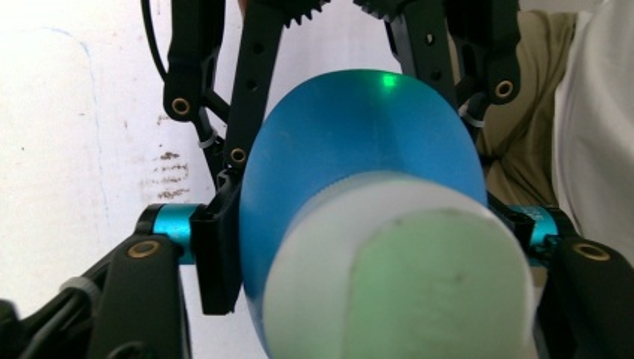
> What depth would a depth sensor at the camera report for the spot at (237, 283)?
91 mm
> Tell me the distance from the viewpoint to the spot at (337, 66).
287 mm
> Quick sanity check: the spot at (379, 56) more than 220 mm out from the camera? Reply YES or NO.
YES
> What's the distance from my viewpoint to the spot at (136, 74)?
284 mm
